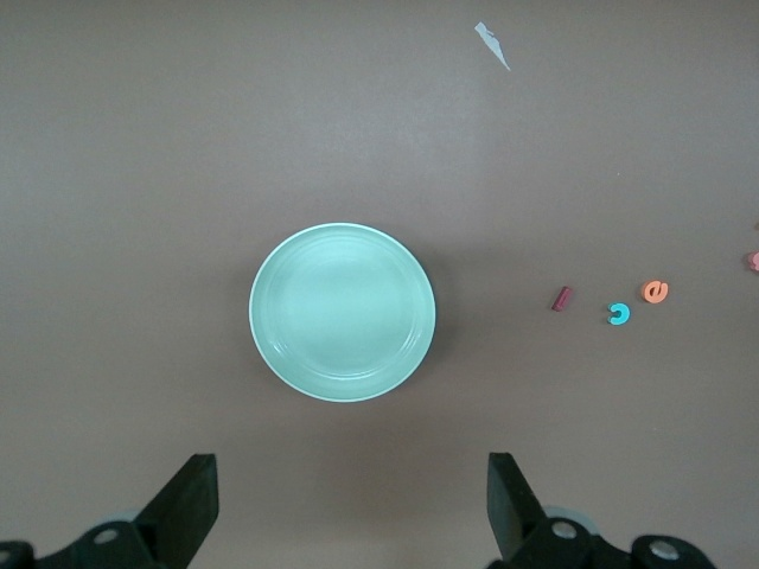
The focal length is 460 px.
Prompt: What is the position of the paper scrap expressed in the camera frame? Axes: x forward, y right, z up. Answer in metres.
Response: [0.453, 0.103, 0.253]

